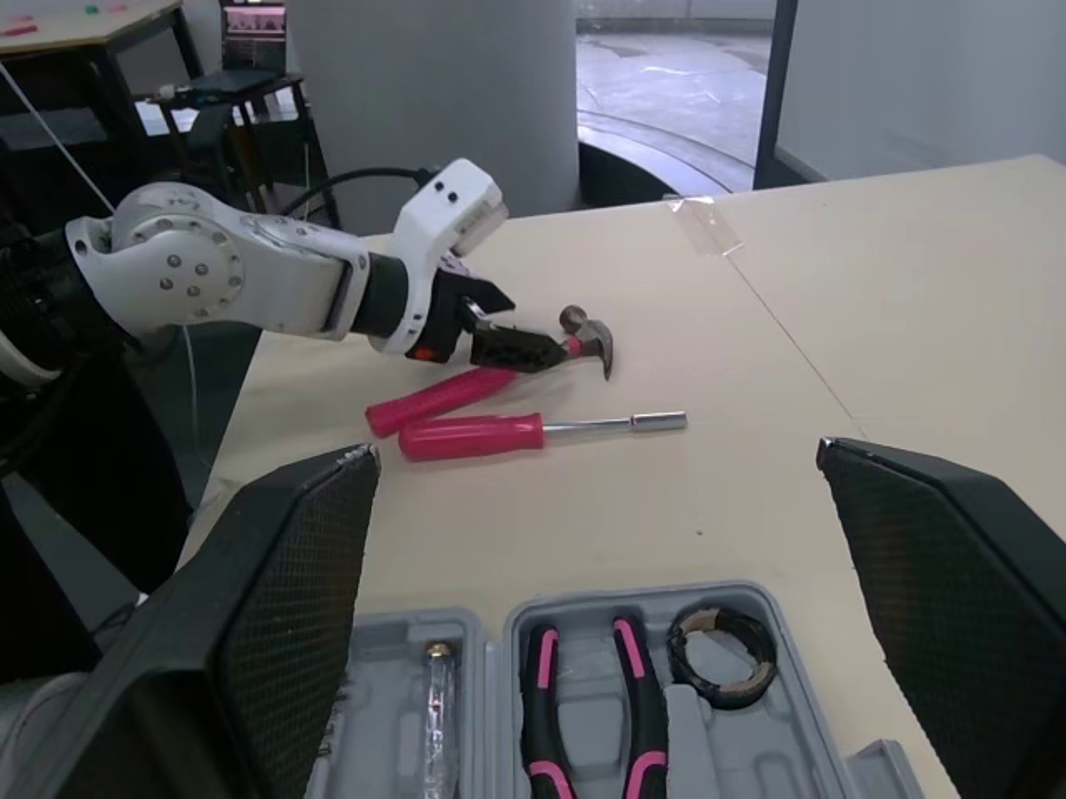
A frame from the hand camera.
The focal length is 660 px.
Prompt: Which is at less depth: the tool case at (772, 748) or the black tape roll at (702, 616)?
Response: The tool case is nearer.

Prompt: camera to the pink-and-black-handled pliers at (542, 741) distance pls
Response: I'd say 24.4 centimeters.

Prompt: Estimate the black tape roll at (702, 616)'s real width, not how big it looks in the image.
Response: 4.4 centimeters, roughly.

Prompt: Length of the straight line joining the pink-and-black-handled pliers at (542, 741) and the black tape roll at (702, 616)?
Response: Around 8.6 centimeters.

